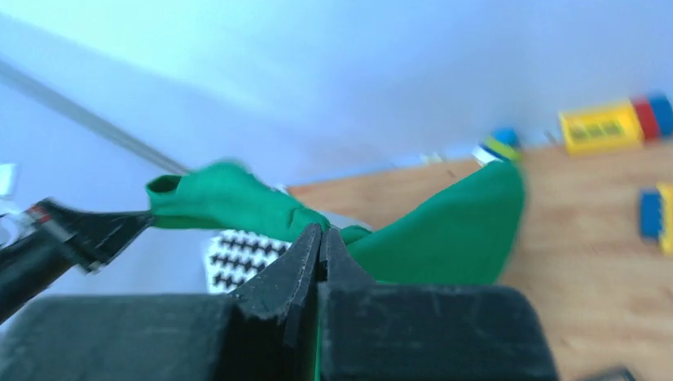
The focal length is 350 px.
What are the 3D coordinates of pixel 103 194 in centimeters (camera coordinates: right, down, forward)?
(-56.1, 1.0, 83.7)

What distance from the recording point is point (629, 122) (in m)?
0.546

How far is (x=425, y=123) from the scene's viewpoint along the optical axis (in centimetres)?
67.8

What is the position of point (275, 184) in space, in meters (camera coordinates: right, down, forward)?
(-0.175, -0.017, 1.011)

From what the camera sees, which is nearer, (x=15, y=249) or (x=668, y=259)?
(x=15, y=249)

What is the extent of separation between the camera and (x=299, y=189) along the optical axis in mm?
964

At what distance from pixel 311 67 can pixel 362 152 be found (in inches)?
10.18

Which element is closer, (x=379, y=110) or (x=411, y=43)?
(x=411, y=43)

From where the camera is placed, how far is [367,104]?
2.159 feet

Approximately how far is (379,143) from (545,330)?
0.449m

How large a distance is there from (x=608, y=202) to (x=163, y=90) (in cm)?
83.2

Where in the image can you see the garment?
(450,232)

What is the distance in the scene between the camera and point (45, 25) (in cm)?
61.0

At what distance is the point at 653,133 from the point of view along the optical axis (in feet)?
1.722

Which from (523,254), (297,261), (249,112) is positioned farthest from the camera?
(249,112)

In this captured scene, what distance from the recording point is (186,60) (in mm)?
630

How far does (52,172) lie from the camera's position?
757 mm

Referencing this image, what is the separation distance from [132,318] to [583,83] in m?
0.668
